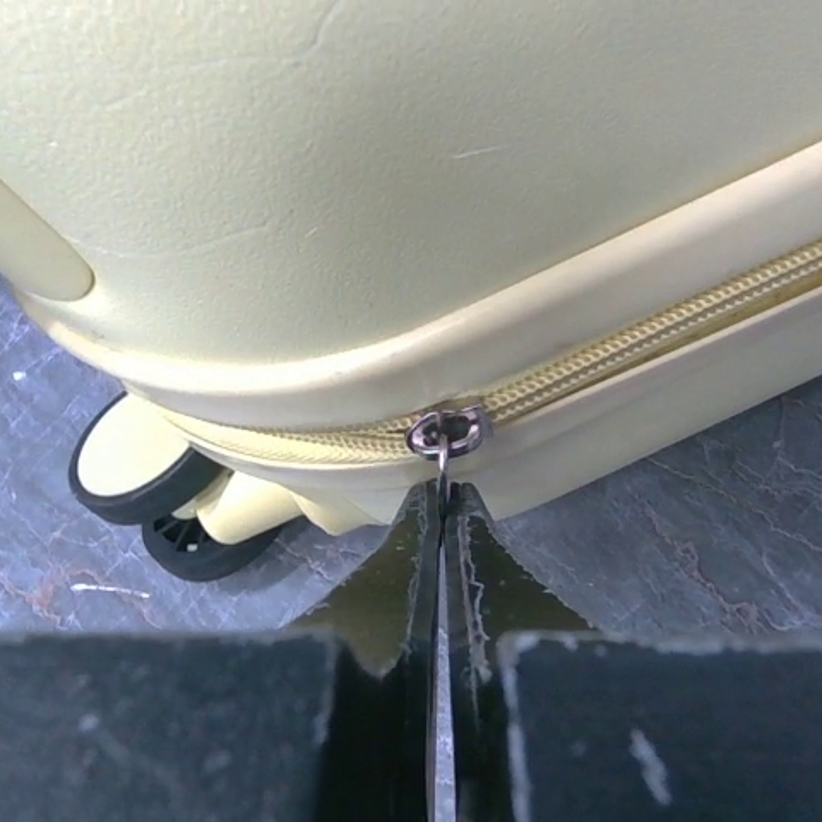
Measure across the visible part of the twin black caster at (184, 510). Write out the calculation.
Real span ≈ 6.7 cm
Endpoints: (84, 430), (249, 563)
Span in the image = √((249 - 84)² + (563 - 430)²) = 212 px
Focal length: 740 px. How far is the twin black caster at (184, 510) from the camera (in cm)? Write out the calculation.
Distance = focal length × real span / span in the image = 740 × 6.7 / 212 = 23.4 cm
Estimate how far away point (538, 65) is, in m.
0.086
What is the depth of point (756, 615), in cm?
21.1
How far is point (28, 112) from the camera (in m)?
0.081
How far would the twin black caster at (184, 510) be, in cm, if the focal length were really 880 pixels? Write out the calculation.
Distance = focal length × real span / span in the image = 880 × 6.7 / 212 = 27.8 cm
